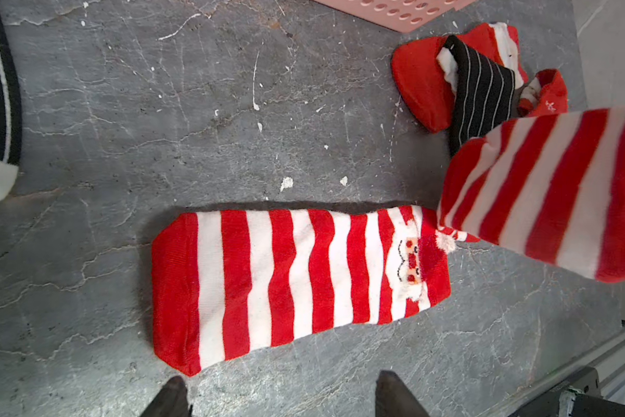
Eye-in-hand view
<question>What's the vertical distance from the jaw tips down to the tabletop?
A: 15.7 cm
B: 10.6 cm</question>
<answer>B: 10.6 cm</answer>
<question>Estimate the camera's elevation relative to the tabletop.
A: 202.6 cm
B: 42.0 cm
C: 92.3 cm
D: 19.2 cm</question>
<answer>D: 19.2 cm</answer>
